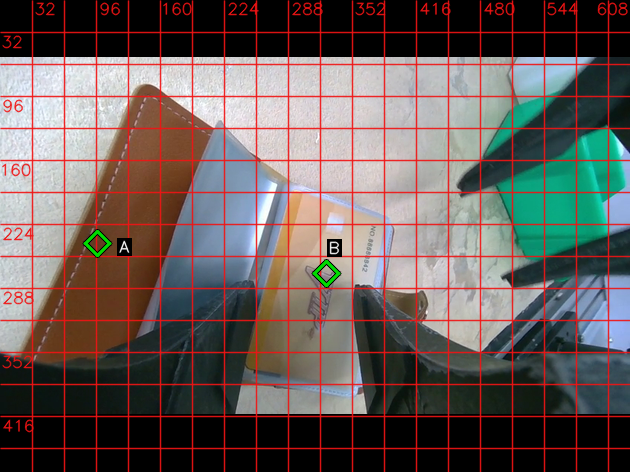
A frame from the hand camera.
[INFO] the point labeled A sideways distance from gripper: 7.1 centimeters left
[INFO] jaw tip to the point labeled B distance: 1.6 centimeters
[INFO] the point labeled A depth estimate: 11.3 centimeters
